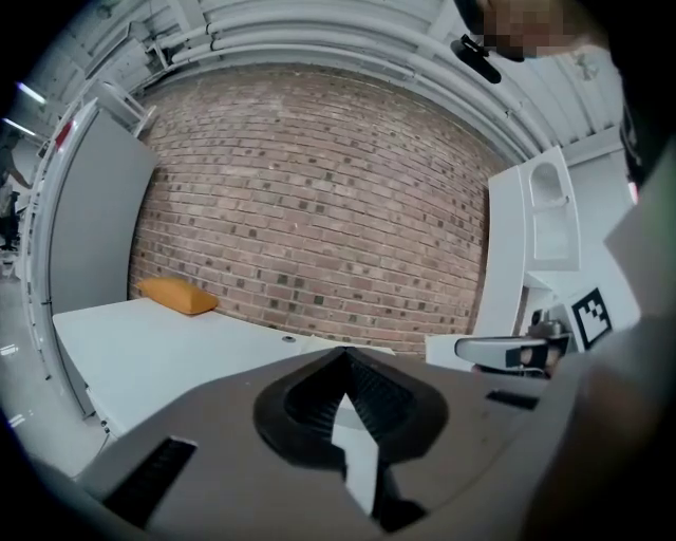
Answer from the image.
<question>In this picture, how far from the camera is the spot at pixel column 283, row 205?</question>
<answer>0.680 m.</answer>
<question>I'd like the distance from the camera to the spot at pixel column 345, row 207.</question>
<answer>0.717 m.</answer>
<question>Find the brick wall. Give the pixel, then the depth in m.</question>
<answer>column 317, row 211, 0.701 m</answer>
